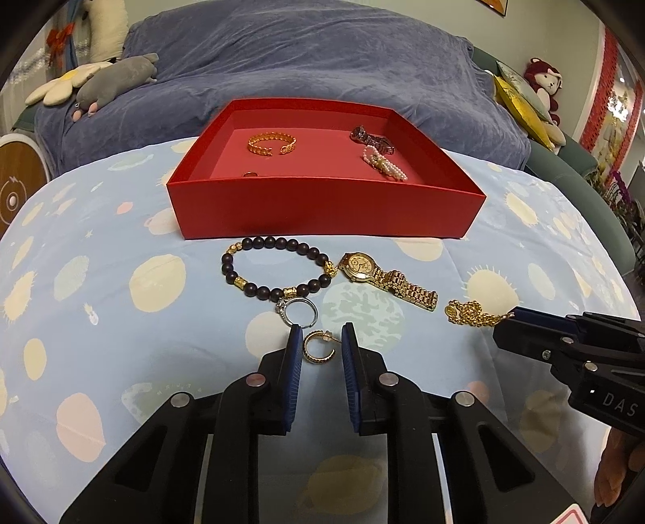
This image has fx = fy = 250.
the gold watch at (384,277) z distance from camera	16.4 centimeters.
the shallow red box at (322,210) z distance from camera	16.6 centimeters.
the spot at (429,312) z distance from camera	15.4 centimeters.
the spot at (126,294) z distance from camera	13.1 centimeters.
the spot at (417,273) z distance from camera	17.5 centimeters.
